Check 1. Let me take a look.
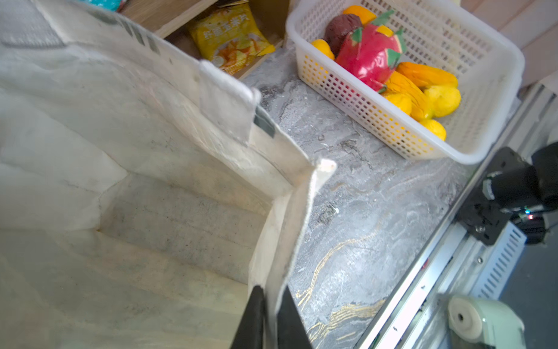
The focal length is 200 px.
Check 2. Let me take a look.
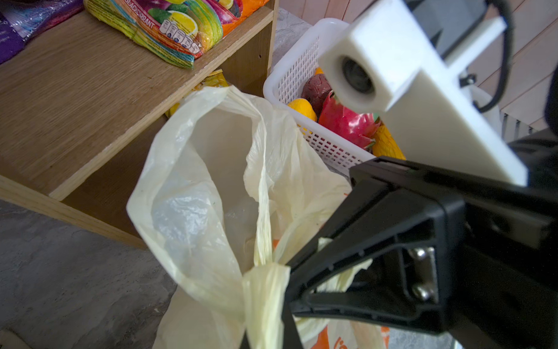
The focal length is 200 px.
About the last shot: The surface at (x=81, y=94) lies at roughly 17 cm from the camera.
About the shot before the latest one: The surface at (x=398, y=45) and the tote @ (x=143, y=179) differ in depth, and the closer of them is the tote @ (x=143, y=179).
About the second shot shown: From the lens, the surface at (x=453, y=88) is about 7 cm away.
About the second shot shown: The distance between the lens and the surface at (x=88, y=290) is 25 cm.
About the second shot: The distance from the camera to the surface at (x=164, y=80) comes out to 19 cm.
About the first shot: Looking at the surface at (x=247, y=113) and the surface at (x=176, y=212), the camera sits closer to the surface at (x=247, y=113).
